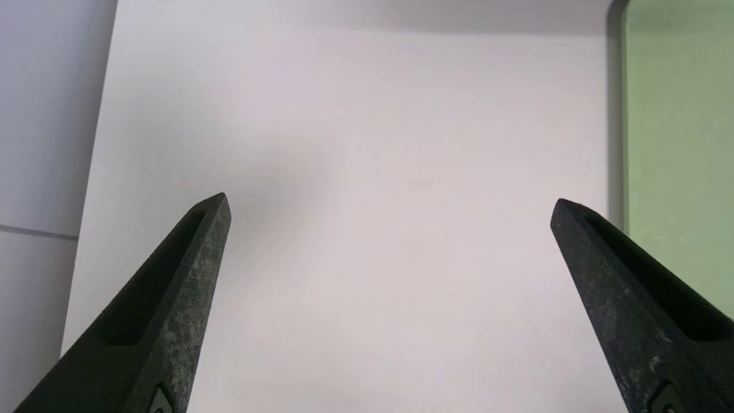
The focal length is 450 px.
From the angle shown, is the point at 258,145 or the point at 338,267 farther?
the point at 258,145

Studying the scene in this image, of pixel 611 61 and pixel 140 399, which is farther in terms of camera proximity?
pixel 611 61

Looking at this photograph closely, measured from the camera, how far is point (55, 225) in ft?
1.225

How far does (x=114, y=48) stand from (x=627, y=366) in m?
0.439

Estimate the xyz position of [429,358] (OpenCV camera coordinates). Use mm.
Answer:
(46, 112, 323)

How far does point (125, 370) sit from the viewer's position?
0.066 m

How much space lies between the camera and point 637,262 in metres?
0.095

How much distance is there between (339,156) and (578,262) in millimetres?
262

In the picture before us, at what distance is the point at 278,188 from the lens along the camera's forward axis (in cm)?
35.4

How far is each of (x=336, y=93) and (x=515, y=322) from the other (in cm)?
22.6

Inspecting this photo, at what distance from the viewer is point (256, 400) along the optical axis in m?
0.324

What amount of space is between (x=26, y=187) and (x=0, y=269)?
6.6cm

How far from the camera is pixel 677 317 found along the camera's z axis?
0.271 ft

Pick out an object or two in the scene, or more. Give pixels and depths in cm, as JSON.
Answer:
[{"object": "green tray", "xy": [706, 145], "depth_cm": 34.1}]

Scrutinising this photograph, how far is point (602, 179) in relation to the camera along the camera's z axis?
342mm

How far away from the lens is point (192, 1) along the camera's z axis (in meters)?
0.391

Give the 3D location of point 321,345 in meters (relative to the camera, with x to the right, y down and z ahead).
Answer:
(-0.034, 0.104, 0.329)

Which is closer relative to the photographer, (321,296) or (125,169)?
(321,296)
